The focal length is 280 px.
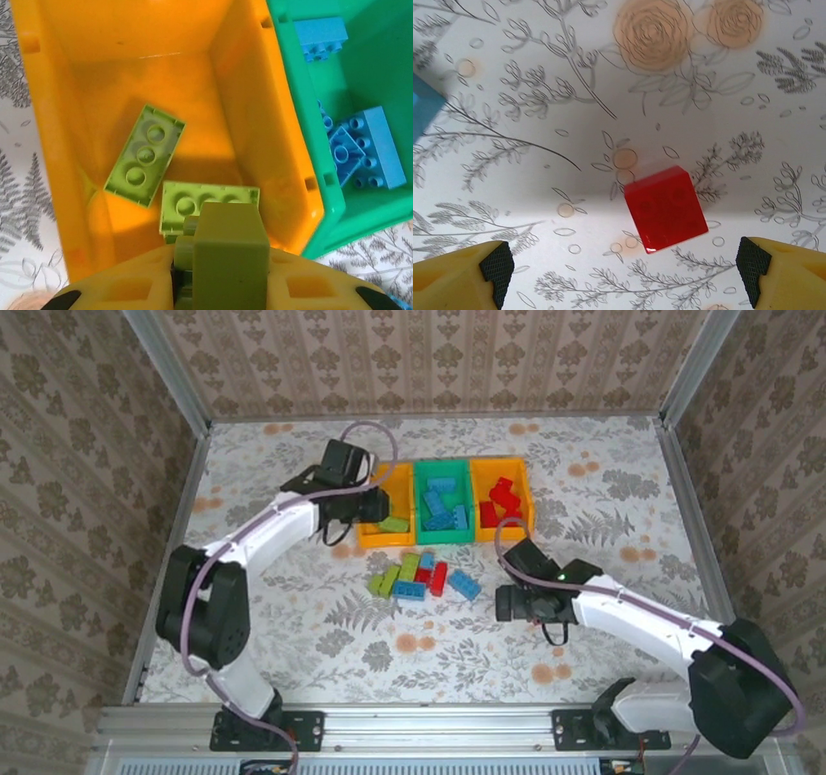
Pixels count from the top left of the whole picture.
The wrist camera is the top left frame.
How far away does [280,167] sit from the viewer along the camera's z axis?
0.15m

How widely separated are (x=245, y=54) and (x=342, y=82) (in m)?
0.13

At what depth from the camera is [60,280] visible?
0.18 m

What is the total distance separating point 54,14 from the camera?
0.13 meters

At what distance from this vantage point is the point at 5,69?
18.4cm

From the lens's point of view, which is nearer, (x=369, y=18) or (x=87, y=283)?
(x=87, y=283)

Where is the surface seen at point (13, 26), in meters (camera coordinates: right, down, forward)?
(-0.130, -0.086, 0.188)

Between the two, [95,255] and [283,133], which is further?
[283,133]

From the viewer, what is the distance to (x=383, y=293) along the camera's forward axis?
0.193ft

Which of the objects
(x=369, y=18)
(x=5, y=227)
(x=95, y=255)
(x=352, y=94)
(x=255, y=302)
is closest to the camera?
(x=255, y=302)

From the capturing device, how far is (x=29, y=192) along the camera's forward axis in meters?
0.18

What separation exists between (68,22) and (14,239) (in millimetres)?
134

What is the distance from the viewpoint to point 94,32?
0.15 m

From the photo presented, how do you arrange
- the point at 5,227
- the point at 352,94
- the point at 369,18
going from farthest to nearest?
the point at 352,94 → the point at 369,18 → the point at 5,227

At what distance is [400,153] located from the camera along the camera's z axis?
209 millimetres

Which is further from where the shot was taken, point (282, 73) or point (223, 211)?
point (282, 73)

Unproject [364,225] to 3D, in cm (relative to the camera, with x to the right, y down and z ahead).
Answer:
(11.1, 4.9, 18.8)

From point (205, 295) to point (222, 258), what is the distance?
11mm

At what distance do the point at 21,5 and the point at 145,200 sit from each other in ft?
0.39

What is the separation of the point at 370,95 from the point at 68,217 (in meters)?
0.23

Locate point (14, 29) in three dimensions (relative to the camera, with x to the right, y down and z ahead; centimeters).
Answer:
(-13.0, -8.5, 18.8)

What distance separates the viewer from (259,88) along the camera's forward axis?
0.16 metres

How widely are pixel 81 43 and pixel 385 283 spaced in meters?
0.30
